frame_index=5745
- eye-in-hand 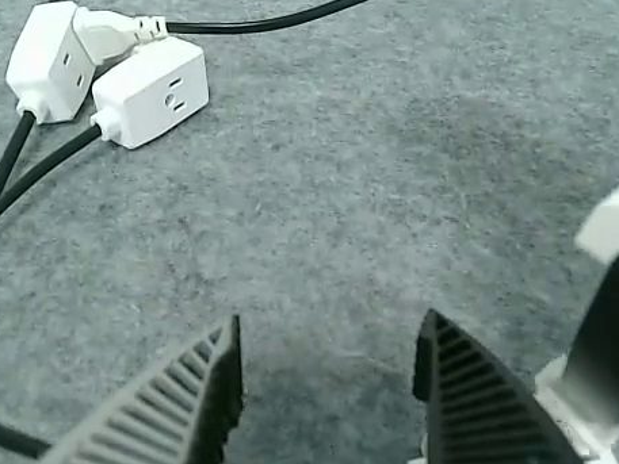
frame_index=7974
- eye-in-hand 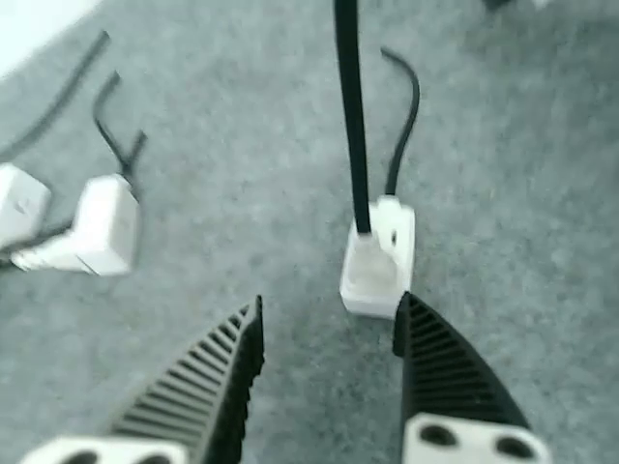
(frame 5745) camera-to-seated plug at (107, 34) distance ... 265mm
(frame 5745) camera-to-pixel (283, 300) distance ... 219mm
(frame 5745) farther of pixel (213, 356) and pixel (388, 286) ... pixel (388, 286)
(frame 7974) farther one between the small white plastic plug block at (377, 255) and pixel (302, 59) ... pixel (302, 59)
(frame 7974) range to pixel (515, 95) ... 243mm
